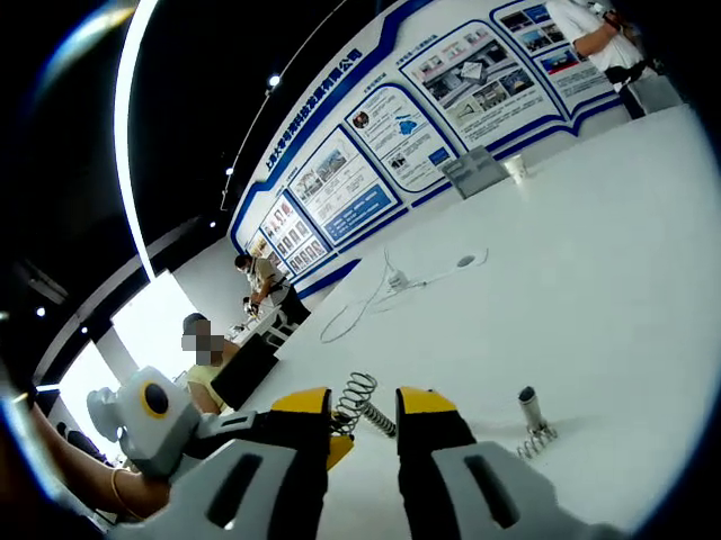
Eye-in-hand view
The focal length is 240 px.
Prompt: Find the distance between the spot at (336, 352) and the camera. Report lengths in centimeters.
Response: 48.5cm

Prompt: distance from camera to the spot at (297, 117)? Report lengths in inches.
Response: 85.8in

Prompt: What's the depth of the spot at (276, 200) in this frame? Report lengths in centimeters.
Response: 312.4cm

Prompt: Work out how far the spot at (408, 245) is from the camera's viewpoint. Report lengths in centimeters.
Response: 86.2cm

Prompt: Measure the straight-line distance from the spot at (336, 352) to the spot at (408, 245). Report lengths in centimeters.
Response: 51.9cm

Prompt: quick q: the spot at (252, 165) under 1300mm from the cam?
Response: No

